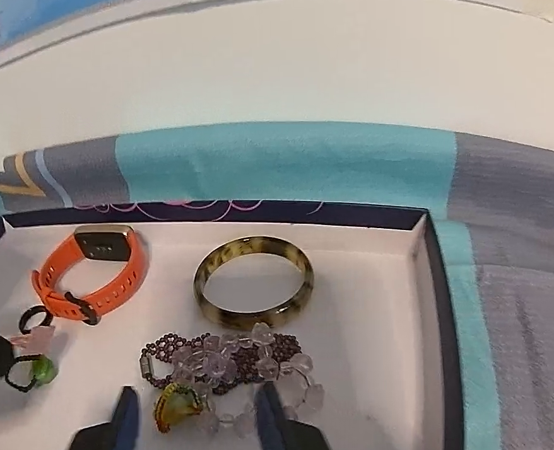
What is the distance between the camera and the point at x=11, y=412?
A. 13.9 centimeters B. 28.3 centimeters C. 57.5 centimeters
A
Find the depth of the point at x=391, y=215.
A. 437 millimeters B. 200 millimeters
B
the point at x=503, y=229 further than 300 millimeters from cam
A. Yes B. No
B
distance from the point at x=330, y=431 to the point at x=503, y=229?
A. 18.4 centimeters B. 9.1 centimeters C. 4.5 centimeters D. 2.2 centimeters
A
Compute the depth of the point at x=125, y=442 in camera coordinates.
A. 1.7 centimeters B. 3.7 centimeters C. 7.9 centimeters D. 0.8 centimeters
C
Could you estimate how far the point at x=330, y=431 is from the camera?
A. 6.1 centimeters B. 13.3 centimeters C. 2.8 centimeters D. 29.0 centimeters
B
